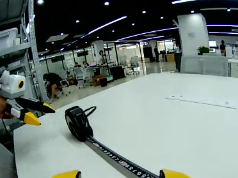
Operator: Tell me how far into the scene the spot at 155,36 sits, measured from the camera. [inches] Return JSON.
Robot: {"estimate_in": 216.0}
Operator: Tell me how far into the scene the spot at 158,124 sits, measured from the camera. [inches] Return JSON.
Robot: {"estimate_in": 13.7}
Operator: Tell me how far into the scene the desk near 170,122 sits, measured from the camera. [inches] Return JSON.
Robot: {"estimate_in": 13.6}
